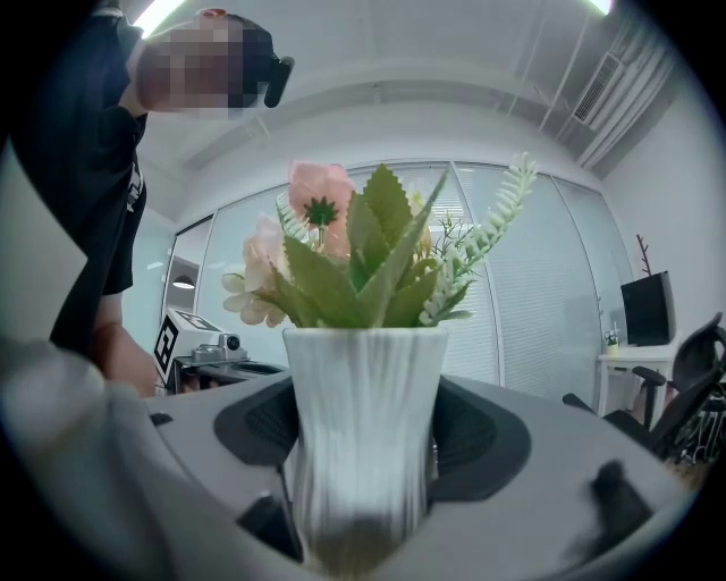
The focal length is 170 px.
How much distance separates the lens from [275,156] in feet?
4.57

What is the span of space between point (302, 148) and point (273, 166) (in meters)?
0.33

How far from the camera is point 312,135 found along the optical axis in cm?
138.6

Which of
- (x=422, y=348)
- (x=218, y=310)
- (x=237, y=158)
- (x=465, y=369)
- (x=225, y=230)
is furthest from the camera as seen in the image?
(x=237, y=158)

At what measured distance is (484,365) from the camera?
792 millimetres

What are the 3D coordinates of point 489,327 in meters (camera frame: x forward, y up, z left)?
(0.829, -0.213, -0.701)

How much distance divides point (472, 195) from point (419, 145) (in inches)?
25.49

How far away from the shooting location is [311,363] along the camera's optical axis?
0.188 feet

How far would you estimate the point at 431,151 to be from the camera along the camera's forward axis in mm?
1130

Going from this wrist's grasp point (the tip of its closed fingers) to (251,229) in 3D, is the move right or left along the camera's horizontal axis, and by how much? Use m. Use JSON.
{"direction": "left", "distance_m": 0.925}

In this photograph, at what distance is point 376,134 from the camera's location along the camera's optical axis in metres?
1.26

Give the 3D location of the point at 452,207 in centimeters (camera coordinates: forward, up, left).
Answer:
(101.4, 55.6, -58.6)

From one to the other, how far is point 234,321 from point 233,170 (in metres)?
1.82

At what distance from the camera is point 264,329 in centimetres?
99.1

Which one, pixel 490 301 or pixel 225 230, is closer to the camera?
pixel 490 301

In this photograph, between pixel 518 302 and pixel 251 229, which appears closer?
pixel 518 302

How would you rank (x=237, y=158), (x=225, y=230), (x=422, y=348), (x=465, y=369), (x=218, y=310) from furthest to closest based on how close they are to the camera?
(x=237, y=158)
(x=225, y=230)
(x=218, y=310)
(x=465, y=369)
(x=422, y=348)

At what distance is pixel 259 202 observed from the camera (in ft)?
4.16

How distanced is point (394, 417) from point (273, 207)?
1.56 metres

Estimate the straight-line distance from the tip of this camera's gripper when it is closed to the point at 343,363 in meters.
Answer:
0.06

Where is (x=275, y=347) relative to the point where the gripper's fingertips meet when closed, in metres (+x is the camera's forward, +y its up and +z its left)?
(0.847, -0.306, 0.548)

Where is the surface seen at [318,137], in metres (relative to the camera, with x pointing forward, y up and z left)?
(1.359, 1.533, 0.473)

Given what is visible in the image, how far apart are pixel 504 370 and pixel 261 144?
3098 millimetres

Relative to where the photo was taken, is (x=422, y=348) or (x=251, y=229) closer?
(x=422, y=348)

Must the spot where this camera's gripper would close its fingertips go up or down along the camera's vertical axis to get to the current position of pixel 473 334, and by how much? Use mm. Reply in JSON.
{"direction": "down", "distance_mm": 194}

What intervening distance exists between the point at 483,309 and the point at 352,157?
1.49m

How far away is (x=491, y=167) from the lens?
1.05 metres
